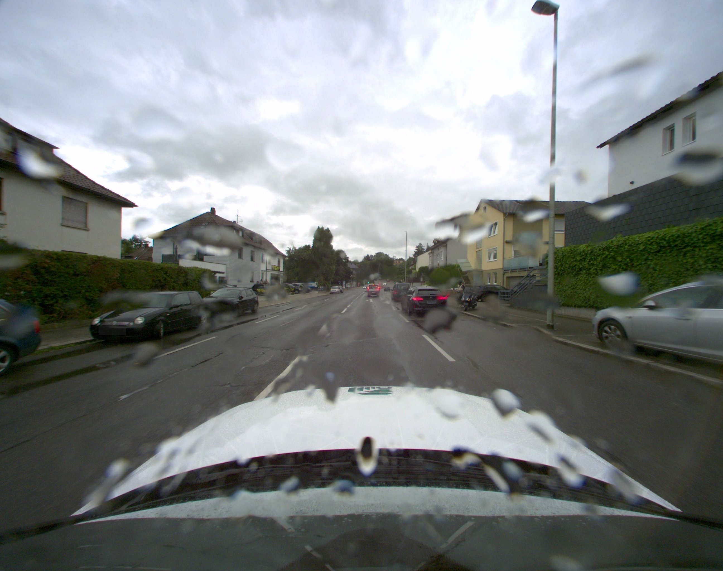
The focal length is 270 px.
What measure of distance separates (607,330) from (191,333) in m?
11.7

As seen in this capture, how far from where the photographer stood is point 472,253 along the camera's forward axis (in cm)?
3630

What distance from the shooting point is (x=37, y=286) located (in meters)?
8.30

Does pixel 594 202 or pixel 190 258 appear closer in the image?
pixel 594 202

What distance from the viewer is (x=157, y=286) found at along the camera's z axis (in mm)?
13363

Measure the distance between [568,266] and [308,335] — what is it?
1110 cm

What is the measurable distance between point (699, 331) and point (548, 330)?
13.0 ft

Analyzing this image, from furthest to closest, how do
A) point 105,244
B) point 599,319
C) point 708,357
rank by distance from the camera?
1. point 105,244
2. point 599,319
3. point 708,357

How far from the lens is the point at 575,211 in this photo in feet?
40.0

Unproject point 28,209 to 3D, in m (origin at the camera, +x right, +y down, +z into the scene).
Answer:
(-15.86, -3.45, 12.70)

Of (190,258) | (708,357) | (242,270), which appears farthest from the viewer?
(242,270)

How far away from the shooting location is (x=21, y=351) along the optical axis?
5025 millimetres

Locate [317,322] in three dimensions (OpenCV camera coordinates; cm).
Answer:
(-206, 159, 1143)

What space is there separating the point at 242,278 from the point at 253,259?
14.2ft

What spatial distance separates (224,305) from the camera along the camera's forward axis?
1290 centimetres

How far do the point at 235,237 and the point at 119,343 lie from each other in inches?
1117

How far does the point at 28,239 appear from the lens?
12690 mm

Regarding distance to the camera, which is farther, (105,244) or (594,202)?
(105,244)

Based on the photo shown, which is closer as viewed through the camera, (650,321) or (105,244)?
(650,321)

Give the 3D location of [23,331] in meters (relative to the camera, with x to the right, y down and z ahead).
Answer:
(-6.45, 0.88, 5.09)

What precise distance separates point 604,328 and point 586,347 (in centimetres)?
58

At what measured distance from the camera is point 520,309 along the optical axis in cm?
1448

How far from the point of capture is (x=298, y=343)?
7375 millimetres
